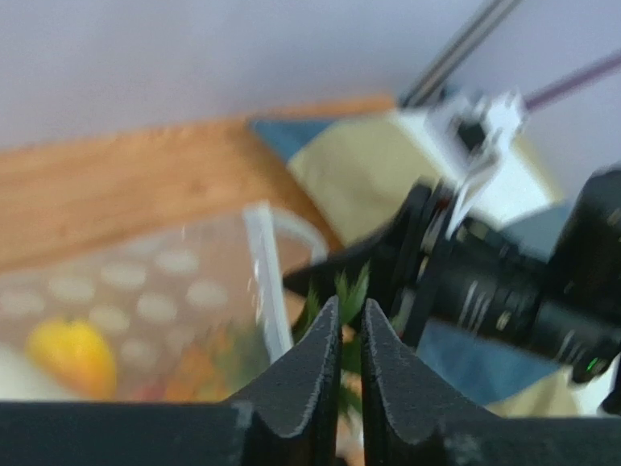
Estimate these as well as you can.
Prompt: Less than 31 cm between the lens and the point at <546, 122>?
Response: nope

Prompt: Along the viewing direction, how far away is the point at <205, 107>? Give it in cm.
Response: ~63.0 cm

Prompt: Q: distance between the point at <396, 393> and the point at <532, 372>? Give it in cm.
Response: ~50.4 cm

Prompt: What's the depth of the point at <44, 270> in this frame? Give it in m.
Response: ~0.483 m

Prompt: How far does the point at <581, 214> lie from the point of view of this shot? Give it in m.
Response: ~0.243 m

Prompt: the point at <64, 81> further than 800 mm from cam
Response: nope

